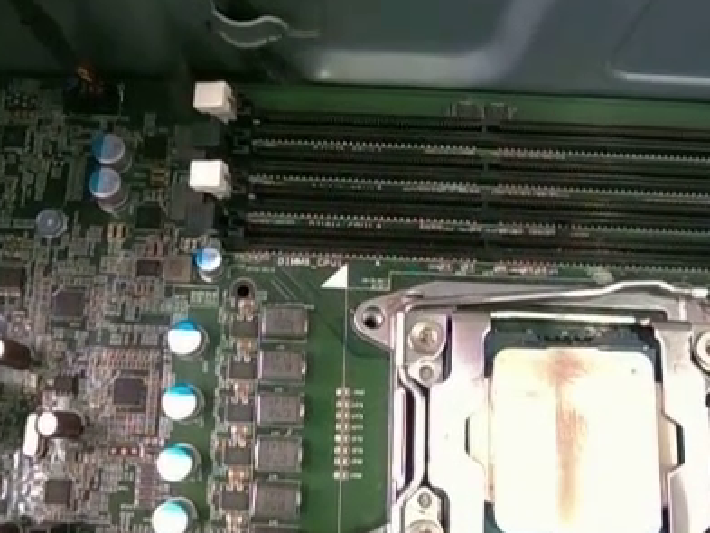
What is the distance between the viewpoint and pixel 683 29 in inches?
6.67

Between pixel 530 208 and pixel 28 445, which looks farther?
pixel 530 208

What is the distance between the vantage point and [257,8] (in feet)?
0.545

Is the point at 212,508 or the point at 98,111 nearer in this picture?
the point at 212,508

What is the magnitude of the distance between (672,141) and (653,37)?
31 millimetres

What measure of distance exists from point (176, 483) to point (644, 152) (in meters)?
0.144

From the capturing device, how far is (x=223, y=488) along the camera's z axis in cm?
16.4

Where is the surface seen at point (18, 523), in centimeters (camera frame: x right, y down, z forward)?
(-7.8, 6.0, 16.0)

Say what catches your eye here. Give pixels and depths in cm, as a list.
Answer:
- cpu cover (441, 436): 16.6 cm
- thin metal locking lever (560, 293): 17.7 cm

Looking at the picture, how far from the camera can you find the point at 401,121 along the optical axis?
0.188m

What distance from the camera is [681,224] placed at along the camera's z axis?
0.185 m

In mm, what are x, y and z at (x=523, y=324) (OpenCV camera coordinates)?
(41, 14, 176)

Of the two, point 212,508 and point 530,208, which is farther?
point 530,208

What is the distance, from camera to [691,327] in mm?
176

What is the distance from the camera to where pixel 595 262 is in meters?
0.182

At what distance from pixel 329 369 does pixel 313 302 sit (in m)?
0.017

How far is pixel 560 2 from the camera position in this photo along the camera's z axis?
161 millimetres
